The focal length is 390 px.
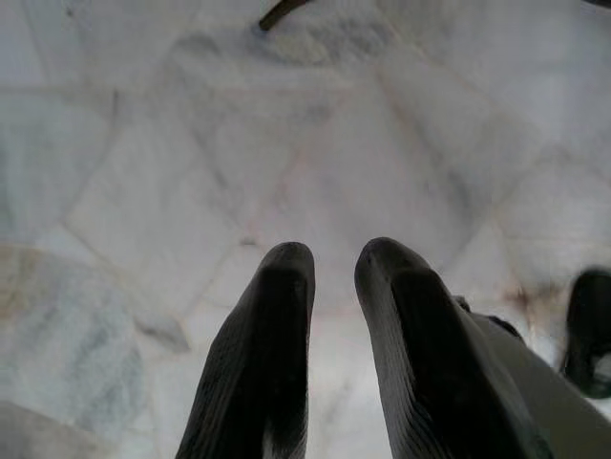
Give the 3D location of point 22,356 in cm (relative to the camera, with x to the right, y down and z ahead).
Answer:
(-59.5, 26.6, 80.9)

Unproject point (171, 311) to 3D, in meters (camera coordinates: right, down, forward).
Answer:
(-0.253, 0.154, 0.722)

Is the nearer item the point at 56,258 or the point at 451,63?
the point at 451,63

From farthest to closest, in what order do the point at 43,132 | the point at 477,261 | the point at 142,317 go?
the point at 43,132
the point at 142,317
the point at 477,261

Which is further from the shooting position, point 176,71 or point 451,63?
point 176,71

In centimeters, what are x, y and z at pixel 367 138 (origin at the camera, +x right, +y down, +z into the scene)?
(9.9, -15.2, 65.7)

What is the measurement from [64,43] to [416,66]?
0.76 metres

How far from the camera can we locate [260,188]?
68.7 centimetres

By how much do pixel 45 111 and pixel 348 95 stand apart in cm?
67.7

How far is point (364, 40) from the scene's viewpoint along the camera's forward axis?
66.3 centimetres

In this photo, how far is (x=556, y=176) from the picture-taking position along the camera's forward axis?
0.61 meters

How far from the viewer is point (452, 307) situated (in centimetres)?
7.2

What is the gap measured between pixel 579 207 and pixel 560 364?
251mm

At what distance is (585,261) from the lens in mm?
608

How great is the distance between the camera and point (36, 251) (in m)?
0.82

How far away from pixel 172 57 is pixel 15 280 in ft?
1.87

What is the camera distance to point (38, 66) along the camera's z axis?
2.825ft

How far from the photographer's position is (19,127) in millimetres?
865

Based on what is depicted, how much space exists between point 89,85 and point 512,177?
2.799 ft

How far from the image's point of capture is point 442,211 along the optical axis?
0.64 m

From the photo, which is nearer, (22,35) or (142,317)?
(142,317)

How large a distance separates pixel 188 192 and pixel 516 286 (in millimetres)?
584

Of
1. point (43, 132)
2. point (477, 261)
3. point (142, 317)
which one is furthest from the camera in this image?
point (43, 132)
